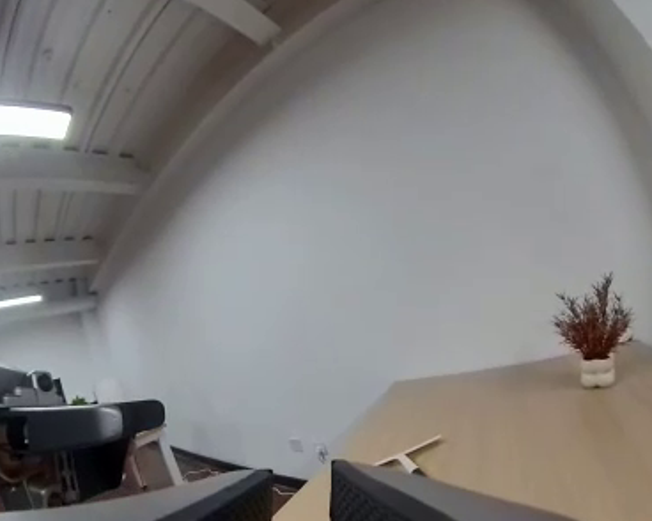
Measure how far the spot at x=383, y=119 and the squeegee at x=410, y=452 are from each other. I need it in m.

approx 1.23 m

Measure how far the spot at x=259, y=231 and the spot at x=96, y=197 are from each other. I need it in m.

approx 1.99 m

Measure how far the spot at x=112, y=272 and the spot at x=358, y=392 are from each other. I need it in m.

approx 3.08 m

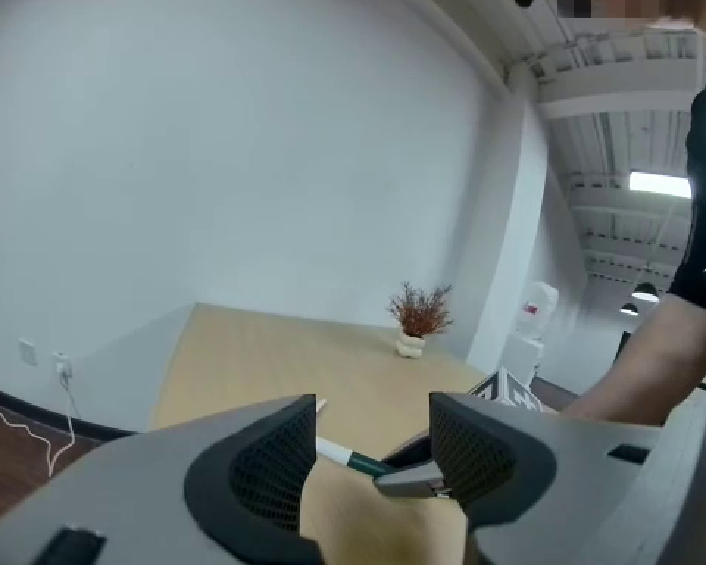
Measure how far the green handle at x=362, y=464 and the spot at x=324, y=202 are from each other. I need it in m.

approx 0.81 m

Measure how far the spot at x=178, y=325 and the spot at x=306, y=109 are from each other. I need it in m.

approx 0.88 m

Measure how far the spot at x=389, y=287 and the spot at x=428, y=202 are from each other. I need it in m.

approx 0.48 m

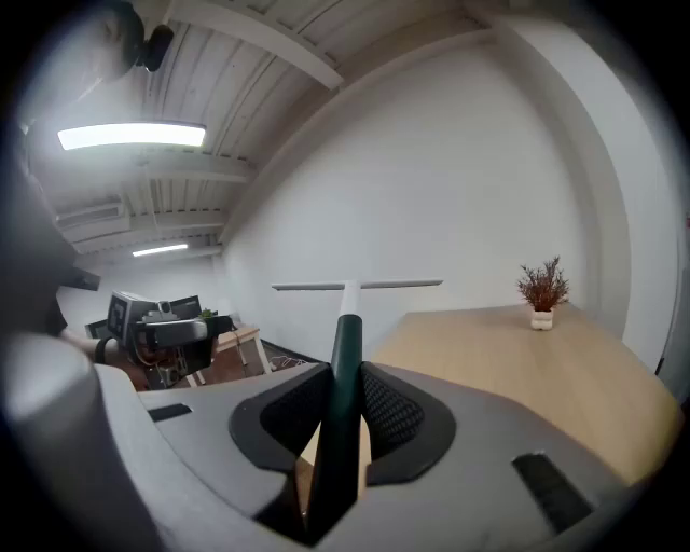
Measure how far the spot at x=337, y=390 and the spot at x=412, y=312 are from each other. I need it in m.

approx 1.05 m

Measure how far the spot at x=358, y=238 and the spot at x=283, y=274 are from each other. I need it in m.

approx 1.11 m

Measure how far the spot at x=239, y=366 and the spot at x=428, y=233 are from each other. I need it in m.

approx 3.00 m

